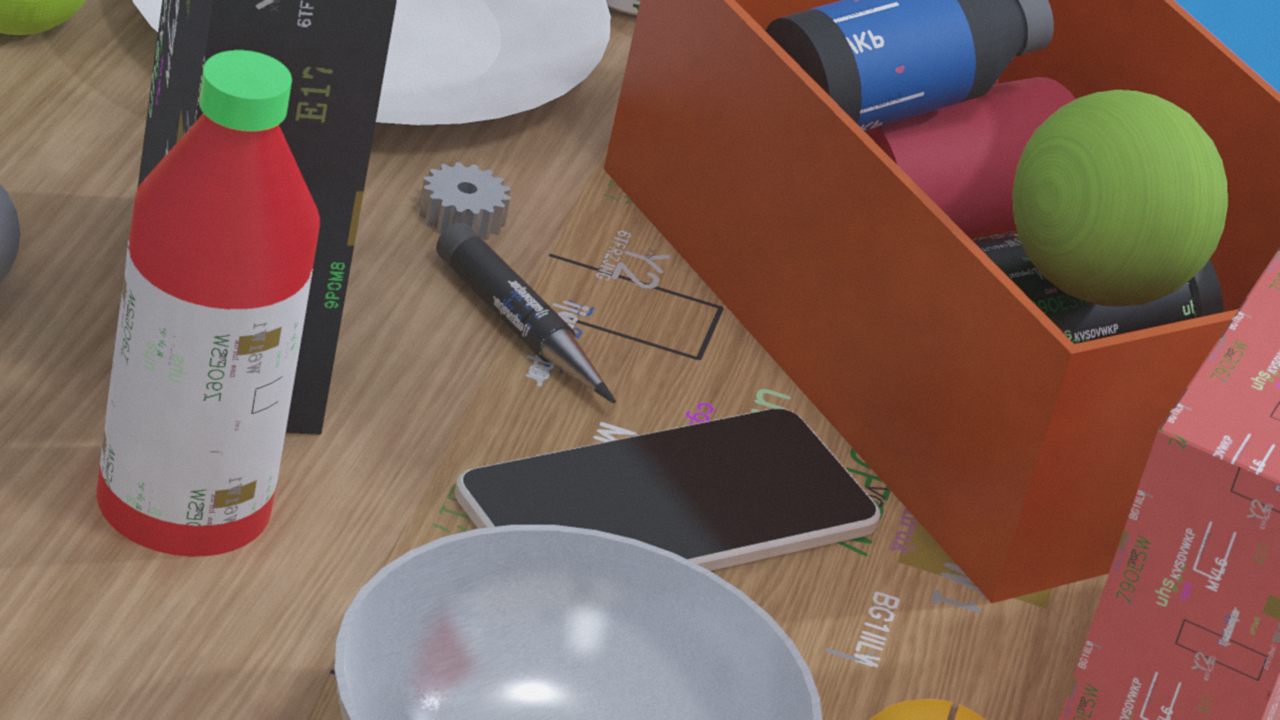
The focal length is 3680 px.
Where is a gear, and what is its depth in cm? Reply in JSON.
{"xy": [464, 199], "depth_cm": 153.2}
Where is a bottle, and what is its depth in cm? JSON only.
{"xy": [910, 51], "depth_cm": 150.0}
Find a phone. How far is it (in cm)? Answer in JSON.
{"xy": [686, 490], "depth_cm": 141.0}
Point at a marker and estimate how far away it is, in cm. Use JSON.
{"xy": [517, 304], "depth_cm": 147.6}
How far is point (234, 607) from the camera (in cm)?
132.0
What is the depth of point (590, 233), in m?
1.553
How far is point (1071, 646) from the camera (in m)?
1.392
